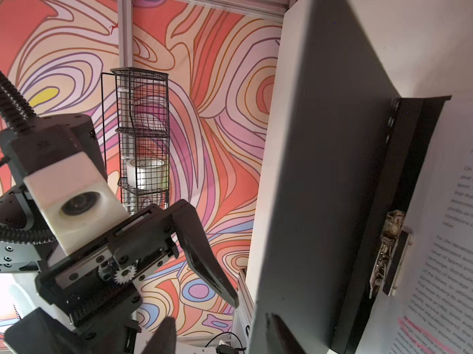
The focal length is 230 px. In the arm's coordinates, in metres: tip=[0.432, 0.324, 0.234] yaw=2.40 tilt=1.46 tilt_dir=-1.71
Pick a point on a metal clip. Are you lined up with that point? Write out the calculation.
Metal clip: at (392, 229)
Going straight down, the gripper lands: right of the image
Gap right in the image ≈ -0.081 m
Gap up in the image ≈ 0.087 m
Image right, in the arm's axes = (cos(yaw), sin(yaw)) = (cos(2.40), sin(2.40)) = (-0.737, 0.675)
Image up, in the arm's axes = (-sin(yaw), cos(yaw)) = (-0.675, -0.737)
Move = gap right * image right + gap up * image up = -0.081 * (-0.737, 0.675) + 0.087 * (-0.675, -0.737) = (0.001, -0.119) m
Goal = tip + move = (0.432, 0.324) + (0.001, -0.119) = (0.433, 0.205) m
Distance to move = sqrt(0.001^2 + (-0.119)^2) = 0.119 m
Lined up (within 0.02 m)? 0.119 >= 0.02, so no
